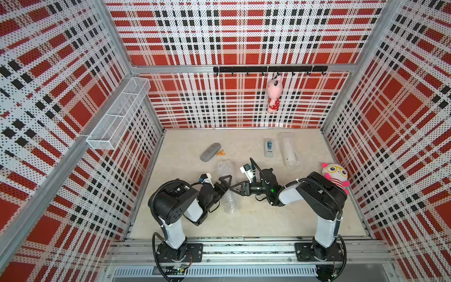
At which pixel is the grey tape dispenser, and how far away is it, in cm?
(269, 143), 107.1 cm
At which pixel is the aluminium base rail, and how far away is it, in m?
(136, 254), 0.758 m
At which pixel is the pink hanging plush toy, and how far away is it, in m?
(273, 90), 0.925 m
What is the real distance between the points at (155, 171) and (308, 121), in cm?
107.4
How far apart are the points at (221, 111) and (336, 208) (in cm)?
89.4
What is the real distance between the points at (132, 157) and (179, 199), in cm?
59.6
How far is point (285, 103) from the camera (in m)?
1.136
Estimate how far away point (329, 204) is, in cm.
49.4
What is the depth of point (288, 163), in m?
0.992
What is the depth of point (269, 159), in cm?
107.5
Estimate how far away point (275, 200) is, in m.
0.698
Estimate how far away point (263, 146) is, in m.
1.136
